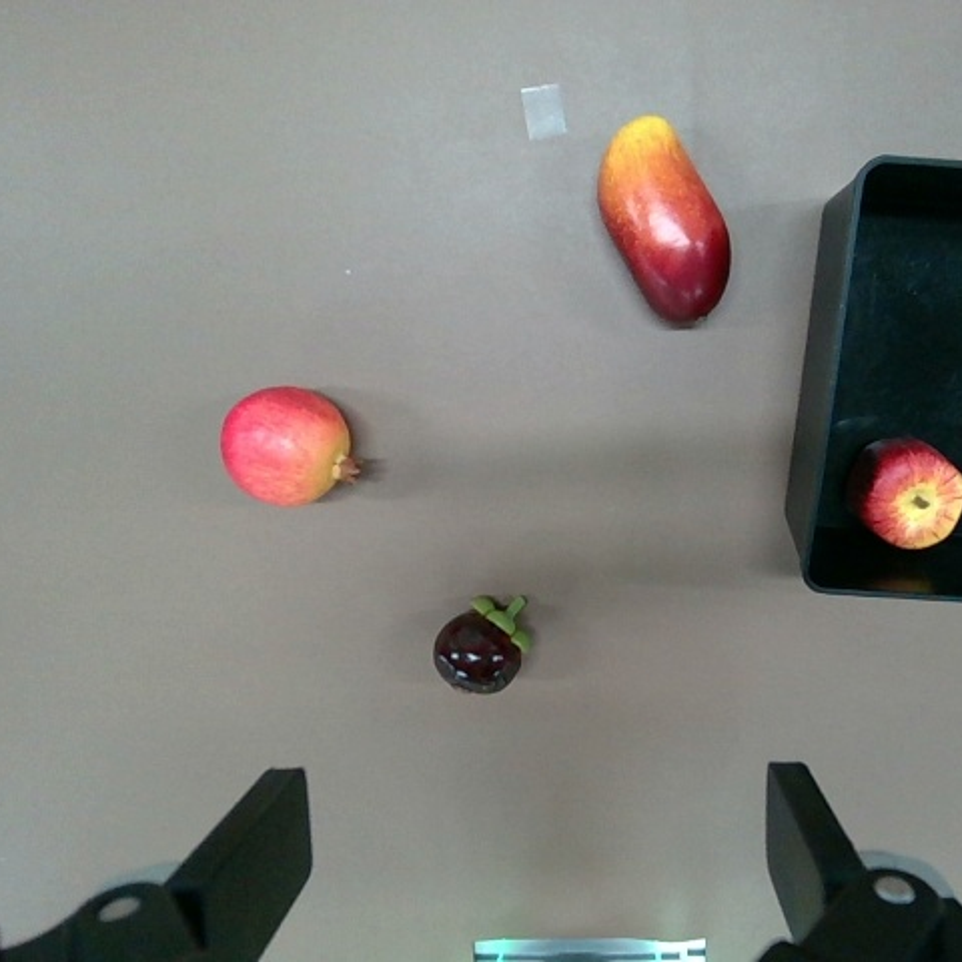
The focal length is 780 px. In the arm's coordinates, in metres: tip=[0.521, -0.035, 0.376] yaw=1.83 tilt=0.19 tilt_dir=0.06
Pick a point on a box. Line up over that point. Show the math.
Box: pixel (828, 381)
Spot straight below the gripper: (597, 427)
Gap right in the image ≈ 0.135 m
Gap up in the image ≈ 0.040 m
Image right, in the arm's axes = (cos(yaw), sin(yaw)) = (cos(1.83), sin(1.83)) = (-0.256, 0.967)
Image up, in the arm's axes = (-sin(yaw), cos(yaw)) = (-0.967, -0.256)
Move = gap right × image right + gap up × image up = 0.135 × (-0.256, 0.967) + 0.040 × (-0.967, -0.256) = (-0.073, 0.120) m
New position = tip + move = (0.521, -0.035) + (-0.073, 0.120) = (0.448, 0.085) m
Distance to move = √((-0.073)² + 0.120²) = 0.140 m
Lined up to begin with (within 0.02 m)? 0.140 ≥ 0.02, so no
